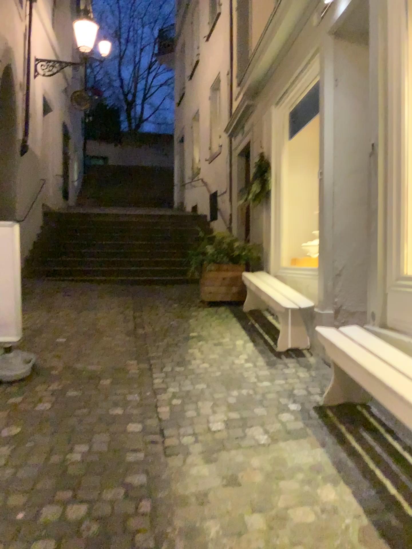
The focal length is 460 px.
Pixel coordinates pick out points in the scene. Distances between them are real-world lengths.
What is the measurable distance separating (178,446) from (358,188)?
2.46 m

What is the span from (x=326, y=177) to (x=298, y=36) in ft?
5.05

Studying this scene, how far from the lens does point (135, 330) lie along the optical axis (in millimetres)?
4707

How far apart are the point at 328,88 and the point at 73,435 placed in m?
3.17

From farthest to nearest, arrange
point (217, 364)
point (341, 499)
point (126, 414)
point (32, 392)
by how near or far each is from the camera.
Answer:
point (217, 364) → point (32, 392) → point (126, 414) → point (341, 499)

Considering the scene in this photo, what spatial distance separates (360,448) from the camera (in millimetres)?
2328

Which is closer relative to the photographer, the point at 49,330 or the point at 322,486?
the point at 322,486

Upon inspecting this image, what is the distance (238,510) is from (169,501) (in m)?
0.30

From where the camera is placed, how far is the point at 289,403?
114 inches

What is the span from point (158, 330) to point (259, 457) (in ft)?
8.36

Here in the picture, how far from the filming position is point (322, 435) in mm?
2486

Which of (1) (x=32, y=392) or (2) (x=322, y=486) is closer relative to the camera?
(2) (x=322, y=486)

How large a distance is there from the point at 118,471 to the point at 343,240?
251 cm

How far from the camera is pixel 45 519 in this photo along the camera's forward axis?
1.83m

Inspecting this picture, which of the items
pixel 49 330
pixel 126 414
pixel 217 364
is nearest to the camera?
pixel 126 414

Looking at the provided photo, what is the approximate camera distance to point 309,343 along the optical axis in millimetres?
3947

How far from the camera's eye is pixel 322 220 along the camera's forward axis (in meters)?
3.87

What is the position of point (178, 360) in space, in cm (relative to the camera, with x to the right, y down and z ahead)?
(-23, 77, 382)

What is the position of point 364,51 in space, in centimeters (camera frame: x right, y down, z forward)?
(128, -174, 366)

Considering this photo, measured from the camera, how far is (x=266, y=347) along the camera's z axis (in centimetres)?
410

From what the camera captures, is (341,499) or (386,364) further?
(386,364)

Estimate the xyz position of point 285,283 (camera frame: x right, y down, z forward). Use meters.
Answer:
(0.84, 0.15, 4.75)

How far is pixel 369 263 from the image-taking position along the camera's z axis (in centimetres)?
299
